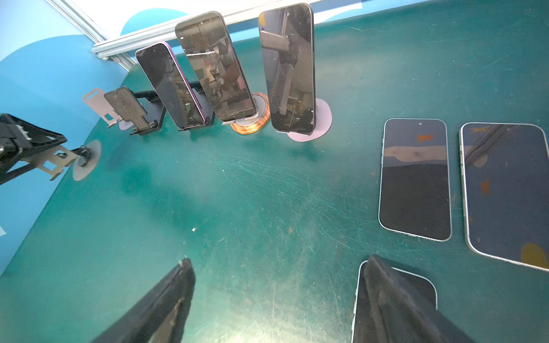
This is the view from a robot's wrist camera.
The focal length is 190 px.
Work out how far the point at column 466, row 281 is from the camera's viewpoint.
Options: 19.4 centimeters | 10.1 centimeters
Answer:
19.4 centimeters
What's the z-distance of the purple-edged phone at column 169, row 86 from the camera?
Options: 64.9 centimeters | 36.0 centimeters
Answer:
36.0 centimeters
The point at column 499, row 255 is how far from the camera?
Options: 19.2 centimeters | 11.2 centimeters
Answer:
19.2 centimeters
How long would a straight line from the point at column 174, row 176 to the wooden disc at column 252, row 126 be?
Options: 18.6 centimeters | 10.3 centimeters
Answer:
18.6 centimeters
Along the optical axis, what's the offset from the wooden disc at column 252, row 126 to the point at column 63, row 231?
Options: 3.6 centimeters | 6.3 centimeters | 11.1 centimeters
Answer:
6.3 centimeters
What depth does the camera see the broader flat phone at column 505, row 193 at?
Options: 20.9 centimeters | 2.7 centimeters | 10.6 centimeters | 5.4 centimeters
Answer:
20.9 centimeters
